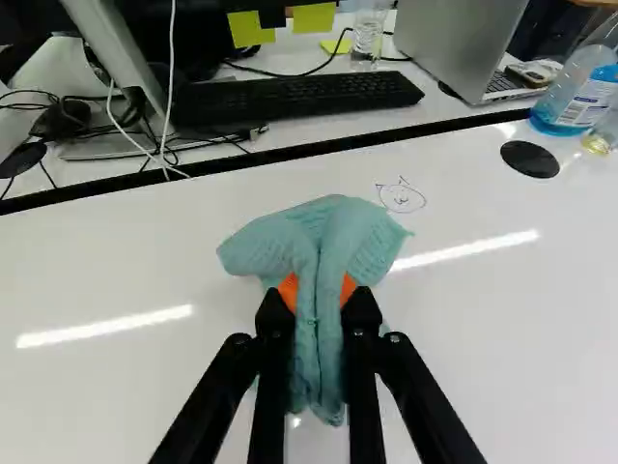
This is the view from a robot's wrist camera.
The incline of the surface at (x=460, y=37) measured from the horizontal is 86 degrees.
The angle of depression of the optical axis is 57 degrees.
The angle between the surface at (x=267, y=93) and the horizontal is 3 degrees.
